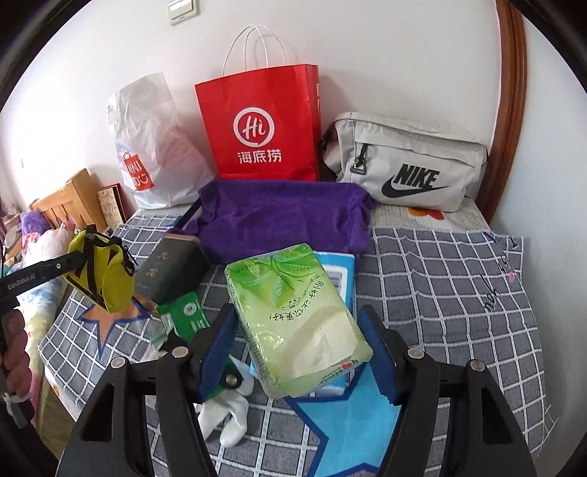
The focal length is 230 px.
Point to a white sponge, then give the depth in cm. not found
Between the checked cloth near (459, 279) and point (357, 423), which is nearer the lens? point (357, 423)
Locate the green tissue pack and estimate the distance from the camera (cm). (297, 316), 10 cm
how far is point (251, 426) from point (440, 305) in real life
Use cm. 28 cm
